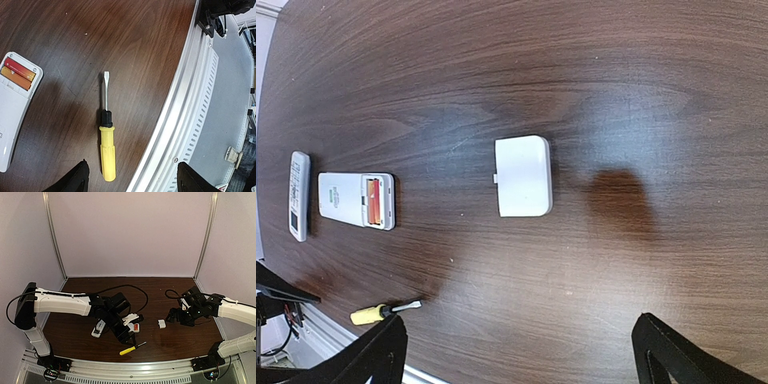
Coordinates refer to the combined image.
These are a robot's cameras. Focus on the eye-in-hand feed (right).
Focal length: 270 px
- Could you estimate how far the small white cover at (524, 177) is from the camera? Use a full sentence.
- From where the picture was taken, the small white cover at (524, 177) is about 183 mm away.
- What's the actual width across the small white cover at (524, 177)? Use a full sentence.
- Width-wise, the small white cover at (524, 177) comes in at 41 mm.
